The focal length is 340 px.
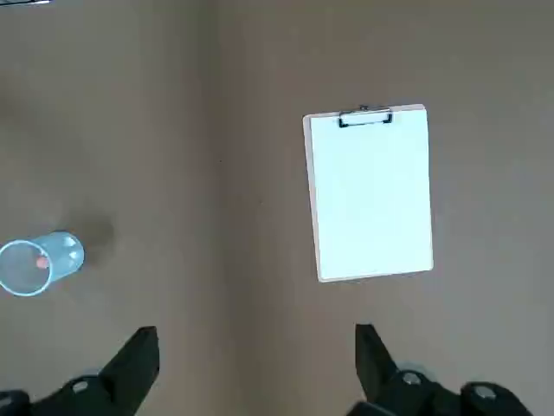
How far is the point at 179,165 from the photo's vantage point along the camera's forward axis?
60.0cm

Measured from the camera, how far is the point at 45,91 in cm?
58.0

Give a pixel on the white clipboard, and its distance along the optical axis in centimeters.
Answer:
(372, 195), 60.9 centimeters

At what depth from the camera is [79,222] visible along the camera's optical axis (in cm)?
60.8

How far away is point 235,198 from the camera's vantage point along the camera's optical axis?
1.999 feet

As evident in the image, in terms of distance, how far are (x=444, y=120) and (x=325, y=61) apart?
23.8 centimetres

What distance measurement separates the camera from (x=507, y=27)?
1.912ft

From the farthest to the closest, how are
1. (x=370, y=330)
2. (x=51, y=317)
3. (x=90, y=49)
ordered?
1. (x=51, y=317)
2. (x=90, y=49)
3. (x=370, y=330)

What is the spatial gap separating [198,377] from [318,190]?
16.84 inches

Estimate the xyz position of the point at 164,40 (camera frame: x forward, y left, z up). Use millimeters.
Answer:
(575, 197, 292)

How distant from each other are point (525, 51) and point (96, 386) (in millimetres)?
768

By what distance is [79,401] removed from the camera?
0.292ft

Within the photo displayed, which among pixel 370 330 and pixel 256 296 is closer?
pixel 370 330

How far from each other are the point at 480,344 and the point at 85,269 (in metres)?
0.770

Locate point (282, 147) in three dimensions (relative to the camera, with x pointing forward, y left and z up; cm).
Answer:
(60.1, -0.8, 11.0)

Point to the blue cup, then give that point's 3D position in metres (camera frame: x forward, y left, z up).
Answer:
(66, 253), at (0.565, 0.360, -0.075)

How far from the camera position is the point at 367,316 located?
2.097 ft

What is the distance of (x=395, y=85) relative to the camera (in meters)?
0.591
